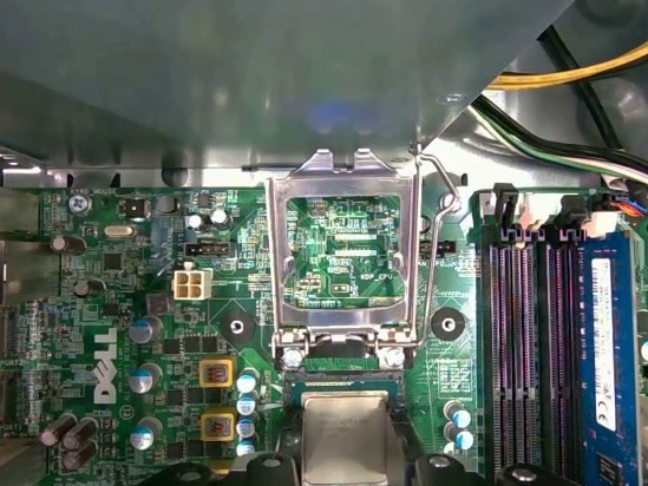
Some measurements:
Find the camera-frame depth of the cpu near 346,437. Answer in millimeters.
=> 158
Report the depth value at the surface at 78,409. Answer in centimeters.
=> 16
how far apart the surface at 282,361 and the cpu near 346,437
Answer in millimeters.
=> 33
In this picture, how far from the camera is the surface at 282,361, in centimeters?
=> 16
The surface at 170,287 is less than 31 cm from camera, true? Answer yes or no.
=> yes
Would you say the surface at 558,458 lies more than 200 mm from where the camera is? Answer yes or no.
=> no
